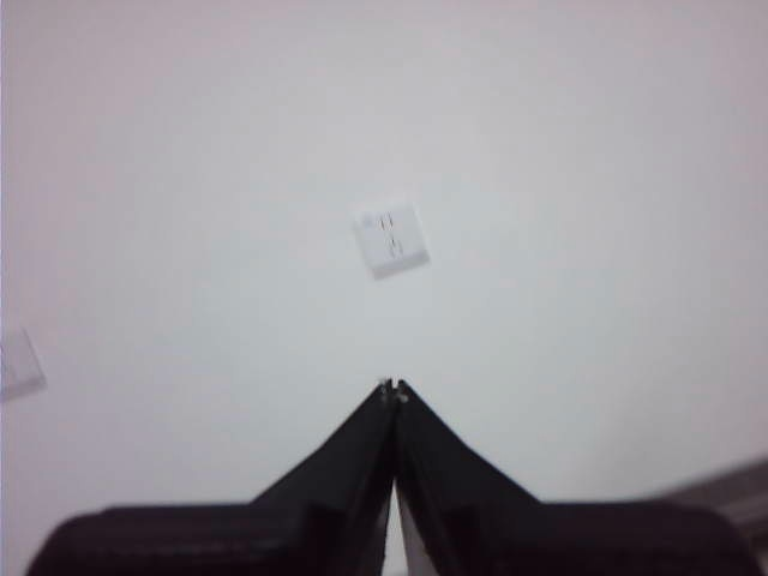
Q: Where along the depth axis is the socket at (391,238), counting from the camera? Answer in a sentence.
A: The estimated depth of the socket at (391,238) from the camera is 73.9 centimetres.
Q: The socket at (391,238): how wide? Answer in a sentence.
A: A grasp on the socket at (391,238) requires a jaw opening of about 8.7 centimetres.
